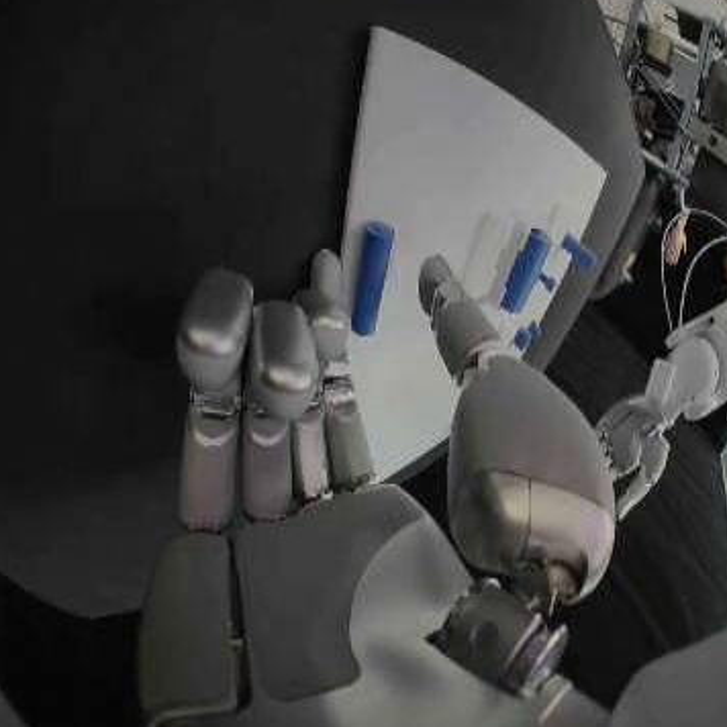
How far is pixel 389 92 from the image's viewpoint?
91mm

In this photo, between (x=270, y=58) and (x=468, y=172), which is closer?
(x=270, y=58)

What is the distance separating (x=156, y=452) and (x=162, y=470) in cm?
1.8

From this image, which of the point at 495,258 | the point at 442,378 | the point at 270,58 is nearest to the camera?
the point at 270,58

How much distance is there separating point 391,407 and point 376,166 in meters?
0.18

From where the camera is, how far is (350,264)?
13.7 centimetres

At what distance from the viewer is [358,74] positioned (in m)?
0.09

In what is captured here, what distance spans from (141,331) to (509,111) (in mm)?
220

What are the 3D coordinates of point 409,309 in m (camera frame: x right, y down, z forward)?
(0.031, -0.029, 0.183)

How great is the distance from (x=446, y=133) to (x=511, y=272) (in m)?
0.12

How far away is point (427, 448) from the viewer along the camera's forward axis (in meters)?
0.42

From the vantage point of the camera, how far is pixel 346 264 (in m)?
0.14

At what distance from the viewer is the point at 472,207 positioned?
0.509 ft

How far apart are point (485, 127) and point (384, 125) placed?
2.72 inches

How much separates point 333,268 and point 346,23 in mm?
86

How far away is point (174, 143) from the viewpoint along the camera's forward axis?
69 mm

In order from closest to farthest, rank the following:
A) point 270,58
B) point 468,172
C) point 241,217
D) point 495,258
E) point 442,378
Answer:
point 270,58 < point 241,217 < point 468,172 < point 495,258 < point 442,378

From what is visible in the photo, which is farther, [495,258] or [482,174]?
[495,258]

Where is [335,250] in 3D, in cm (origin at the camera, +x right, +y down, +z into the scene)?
(-1.4, -4.5, 13.3)

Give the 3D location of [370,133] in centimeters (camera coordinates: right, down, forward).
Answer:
(0.2, -7.7, 9.9)

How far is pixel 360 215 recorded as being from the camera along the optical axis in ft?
0.40

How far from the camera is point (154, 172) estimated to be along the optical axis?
0.231ft

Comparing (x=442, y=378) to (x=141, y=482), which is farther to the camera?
(x=442, y=378)
